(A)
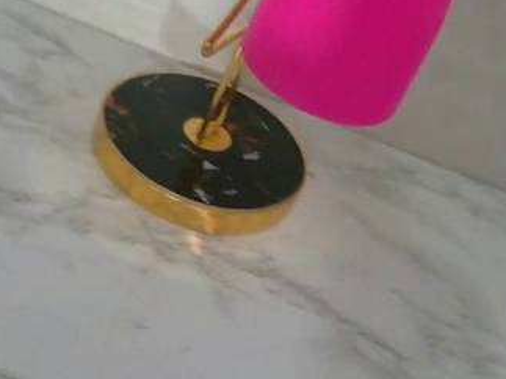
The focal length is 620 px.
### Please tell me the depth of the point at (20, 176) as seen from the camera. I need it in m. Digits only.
0.369

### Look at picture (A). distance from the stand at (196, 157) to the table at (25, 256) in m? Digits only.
0.130

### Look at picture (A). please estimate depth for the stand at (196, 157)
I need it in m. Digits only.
0.413

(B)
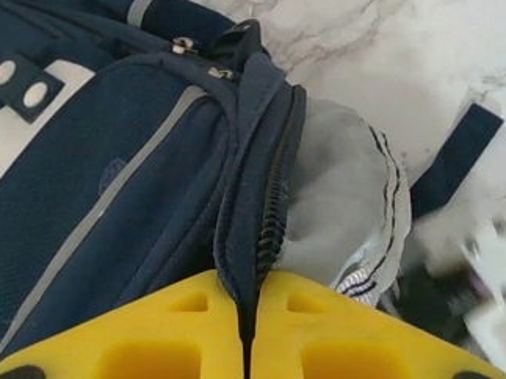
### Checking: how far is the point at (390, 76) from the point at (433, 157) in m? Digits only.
0.066

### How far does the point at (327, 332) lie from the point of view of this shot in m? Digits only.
0.075

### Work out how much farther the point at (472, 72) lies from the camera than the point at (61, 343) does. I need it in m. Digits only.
0.358

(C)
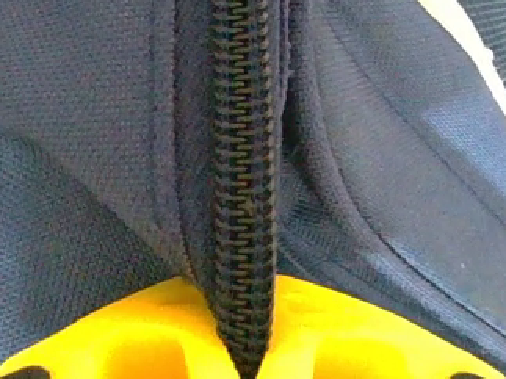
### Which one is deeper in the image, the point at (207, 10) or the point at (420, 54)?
point at (420, 54)

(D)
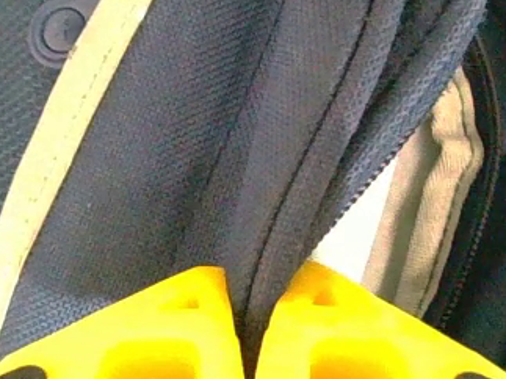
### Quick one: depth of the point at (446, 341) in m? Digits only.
0.073

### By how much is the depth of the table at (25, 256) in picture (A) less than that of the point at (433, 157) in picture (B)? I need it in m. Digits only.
0.079

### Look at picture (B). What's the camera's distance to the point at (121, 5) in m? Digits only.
0.368

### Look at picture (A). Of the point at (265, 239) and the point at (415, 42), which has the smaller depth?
point at (415, 42)

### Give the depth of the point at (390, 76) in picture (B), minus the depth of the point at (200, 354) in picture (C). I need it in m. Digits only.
0.358

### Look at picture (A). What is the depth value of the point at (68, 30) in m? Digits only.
0.509

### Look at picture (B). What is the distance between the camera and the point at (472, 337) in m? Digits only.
0.163

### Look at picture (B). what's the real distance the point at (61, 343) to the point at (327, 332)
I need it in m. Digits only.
0.031

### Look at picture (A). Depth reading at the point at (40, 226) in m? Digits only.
0.347

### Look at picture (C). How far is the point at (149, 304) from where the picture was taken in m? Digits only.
0.081

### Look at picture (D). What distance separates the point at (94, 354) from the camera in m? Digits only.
0.070

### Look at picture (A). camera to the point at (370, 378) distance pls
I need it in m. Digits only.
0.359

